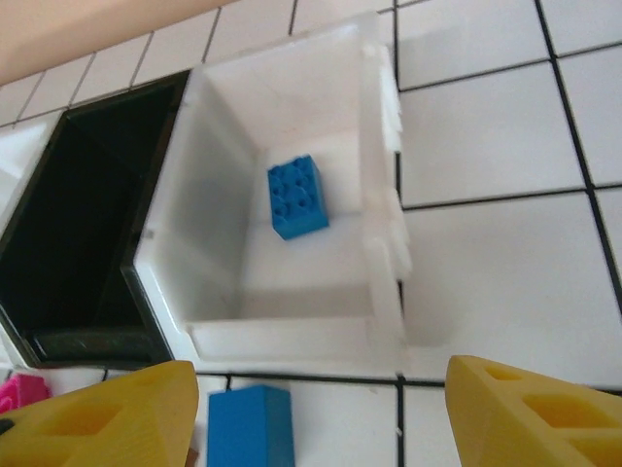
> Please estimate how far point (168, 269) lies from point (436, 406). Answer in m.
0.145 metres.
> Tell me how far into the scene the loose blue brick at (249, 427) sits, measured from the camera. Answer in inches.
6.9 inches.
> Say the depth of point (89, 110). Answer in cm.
27.5 centimetres.
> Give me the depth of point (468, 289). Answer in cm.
19.9 centimetres.
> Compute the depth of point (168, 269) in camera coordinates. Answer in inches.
7.4 inches.
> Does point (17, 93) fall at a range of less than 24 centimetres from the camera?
No.
